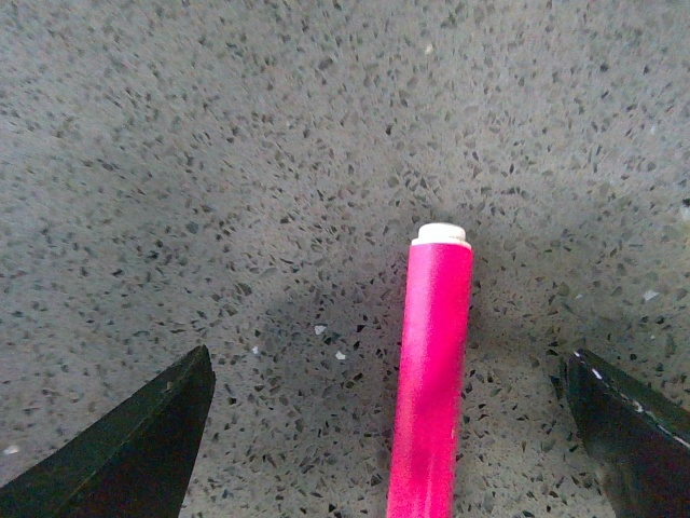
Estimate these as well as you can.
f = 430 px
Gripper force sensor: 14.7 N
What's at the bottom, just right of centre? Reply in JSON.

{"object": "bright pink stick with a white end, like a pen or marker"}

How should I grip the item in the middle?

Gently, across its narrow width

how far between the spot at (123, 162) and the pink pen located at (428, 372)
Round it.

11 cm

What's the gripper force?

The gripper force reads 14.7 N.

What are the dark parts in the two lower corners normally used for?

Gripping objects

What's the distance to the spot at (70, 349) from the camera position? Round it.

12 cm

